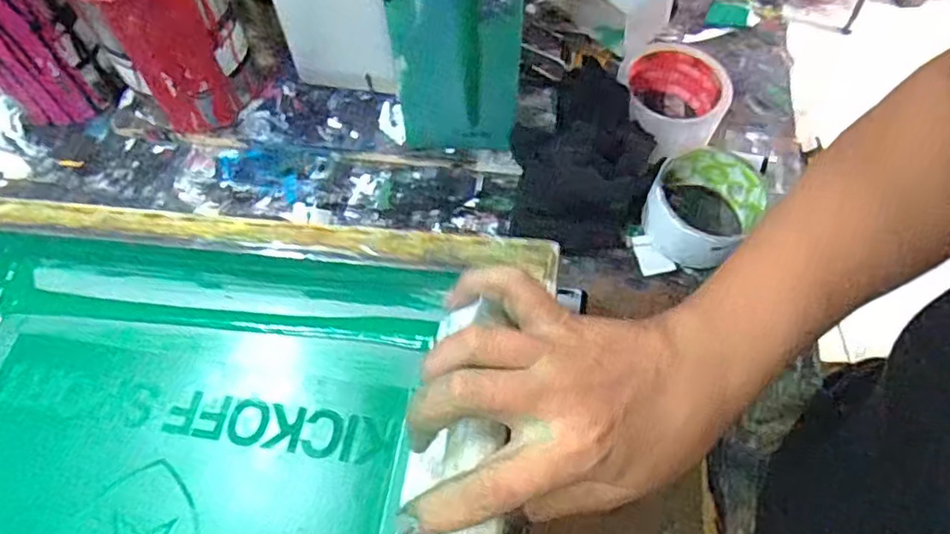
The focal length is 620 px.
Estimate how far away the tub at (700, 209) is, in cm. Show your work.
Edges: (642, 209), (766, 209)
Actual span ≈ 9.6 cm
Apparent span = 766 − 642 = 124 px
Distance from the camera = focal length × actual span / apparent span = 620 × 9.6 / 124 = 48.0 cm
